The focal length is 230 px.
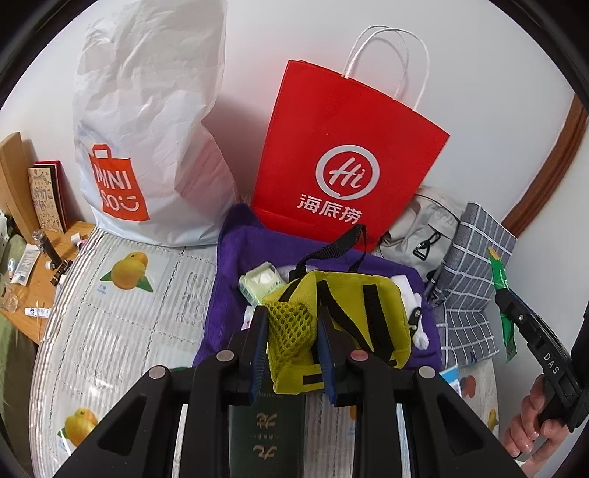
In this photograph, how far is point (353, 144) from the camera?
9.63 inches

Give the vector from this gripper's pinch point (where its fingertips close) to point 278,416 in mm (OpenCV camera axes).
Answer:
(-11, 112, 37)

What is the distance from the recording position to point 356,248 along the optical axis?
1.251 feet

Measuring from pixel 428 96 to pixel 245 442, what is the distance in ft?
1.762

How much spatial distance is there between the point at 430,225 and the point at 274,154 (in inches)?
11.71

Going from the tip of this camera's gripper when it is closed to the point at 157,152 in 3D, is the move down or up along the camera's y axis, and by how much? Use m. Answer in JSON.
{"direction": "up", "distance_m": 0.129}

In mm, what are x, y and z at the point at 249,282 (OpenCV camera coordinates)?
(-51, 33, 274)

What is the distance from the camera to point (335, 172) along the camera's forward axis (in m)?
0.277

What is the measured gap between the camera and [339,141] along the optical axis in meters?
0.243

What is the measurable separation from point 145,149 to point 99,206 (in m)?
0.146

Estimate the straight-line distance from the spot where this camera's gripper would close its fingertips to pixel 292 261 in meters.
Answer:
0.213

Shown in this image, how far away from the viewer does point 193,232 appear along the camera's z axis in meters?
0.289

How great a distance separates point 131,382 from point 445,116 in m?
0.634

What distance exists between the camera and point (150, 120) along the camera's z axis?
0.143 metres

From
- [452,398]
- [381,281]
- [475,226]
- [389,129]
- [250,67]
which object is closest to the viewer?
[452,398]

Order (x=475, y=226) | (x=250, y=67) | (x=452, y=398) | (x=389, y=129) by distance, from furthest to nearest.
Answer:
(x=475, y=226)
(x=250, y=67)
(x=389, y=129)
(x=452, y=398)

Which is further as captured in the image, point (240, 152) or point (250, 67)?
point (240, 152)

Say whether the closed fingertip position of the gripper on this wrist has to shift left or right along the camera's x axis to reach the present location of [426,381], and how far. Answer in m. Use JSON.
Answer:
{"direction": "right", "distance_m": 0.046}

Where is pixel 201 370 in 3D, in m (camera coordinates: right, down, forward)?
(-0.031, 0.040, 0.066)

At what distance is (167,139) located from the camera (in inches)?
6.36

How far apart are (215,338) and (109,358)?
0.148 metres

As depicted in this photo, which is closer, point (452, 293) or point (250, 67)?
point (250, 67)

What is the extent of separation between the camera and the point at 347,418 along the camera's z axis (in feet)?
0.761

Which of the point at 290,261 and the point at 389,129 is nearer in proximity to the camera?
the point at 389,129

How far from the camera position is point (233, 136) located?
342 mm

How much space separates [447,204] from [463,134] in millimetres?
172

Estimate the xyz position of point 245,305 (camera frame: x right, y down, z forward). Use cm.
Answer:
(-5.8, 6.4, 28.2)
